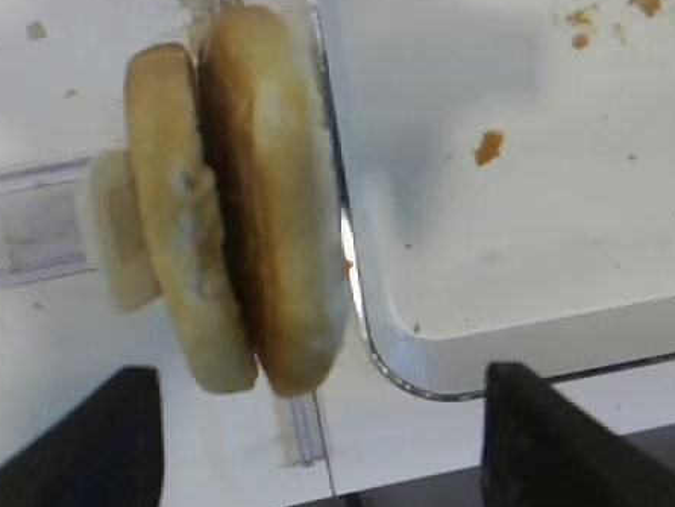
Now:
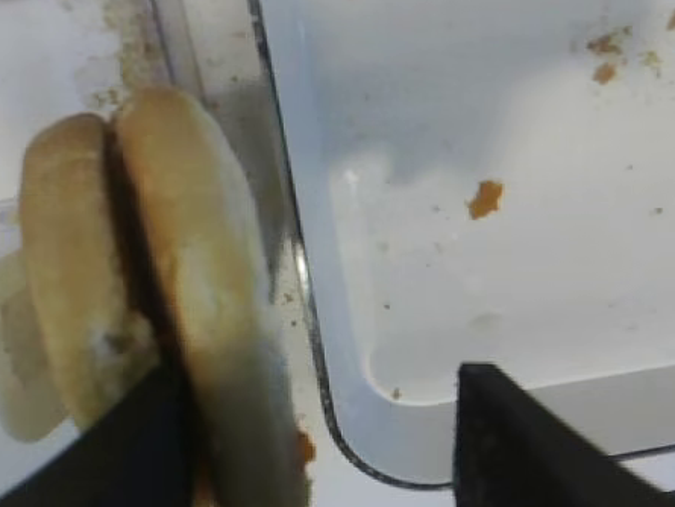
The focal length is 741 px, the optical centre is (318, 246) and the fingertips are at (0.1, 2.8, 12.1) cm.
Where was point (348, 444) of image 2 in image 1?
[378, 354]
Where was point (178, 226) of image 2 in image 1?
[257, 68]
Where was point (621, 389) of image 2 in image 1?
[612, 319]
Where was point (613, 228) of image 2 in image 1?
[595, 173]
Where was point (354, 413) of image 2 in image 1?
[383, 339]
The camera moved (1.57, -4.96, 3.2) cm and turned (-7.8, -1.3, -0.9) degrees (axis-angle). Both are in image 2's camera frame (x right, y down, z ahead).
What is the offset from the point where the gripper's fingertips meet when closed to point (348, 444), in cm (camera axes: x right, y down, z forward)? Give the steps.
Match in image 1: (378, 354)
Lens distortion: small
Corrected for the turn = (378, 354) rotated by (7.8, 1.3, 0.9) degrees = (393, 254)
Disparity in y = 254 − 444 = -190 px
Pixels from centre = 254 − 246 = 8 px
Depth = (focal length × move down − pixels from centre × move ahead) ÷ disparity = (741 × (-4.96) − 8 × 3.2) ÷ (-190) = (-3675.36 − 25.6) ÷ (-190) = -3700.96 ÷ (-190) = 19.5 cm
Right of the camera = (x − centre x) × depth ÷ focal length = (348 − 318) × 19.5 ÷ 741 = 0.8 cm
Down from the camera = (y − centre y) × depth ÷ focal length = (444 − 246) × 19.5 ÷ 741 = 5.2 cm
From the fingertips = (right, down, depth) − fingertips = (0.8, 5.2, 19.5) − (0.1, 2.8, 12.1) = (0.7, 2.4, 7.4) cm
Between the fingers? no
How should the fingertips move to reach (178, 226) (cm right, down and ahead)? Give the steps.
Match in image 1: (257, 68)
Lens distortion: small
Corrected for the turn = (257, 68) rotated by (7.8, 1.3, 0.9) degrees = (275, -43)
Disparity in y = -43 − 226 = -269 px
Pixels from centre = -43 − 246 = -289 px
Depth = (focal length × move down − pixels from centre × move ahead) ÷ disparity = (741 × (-4.96) − (-289) × 3.2) ÷ (-269) = (-3675.36 − (-924.8)) ÷ (-269) = -2750.56 ÷ (-269) = 10.2 cm
Right of the camera = (x − centre x) × depth ÷ focal length = (178 − 318) × 10.2 ÷ 741 = -1.9 cm
Down from the camera = (y − centre y) × depth ÷ focal length = (226 − 246) × 10.2 ÷ 741 = -0.3 cm
From the fingertips = (right, down, depth) − fingertips = (-1.9, -0.3, 10.2) − (0.1, 2.8, 12.1) = (-2.0, -3.1, -1.9) cm
Between the fingers? no
